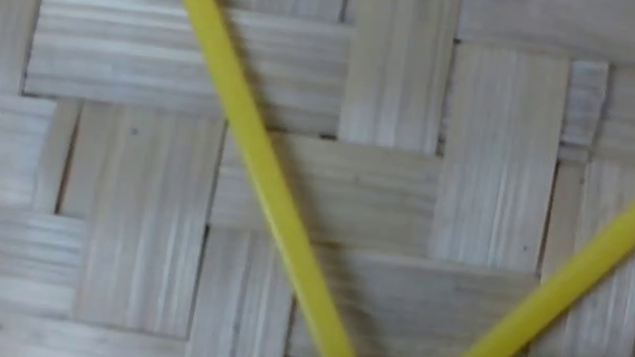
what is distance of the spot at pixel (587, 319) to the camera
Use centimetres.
~11.9 cm.
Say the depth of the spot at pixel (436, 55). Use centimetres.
~12.4 cm.
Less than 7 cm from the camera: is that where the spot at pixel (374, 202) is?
No.
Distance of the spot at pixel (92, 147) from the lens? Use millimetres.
~129 mm.
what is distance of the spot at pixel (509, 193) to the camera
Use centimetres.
~12.0 cm.
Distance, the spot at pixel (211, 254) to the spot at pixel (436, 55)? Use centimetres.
~3.7 cm.
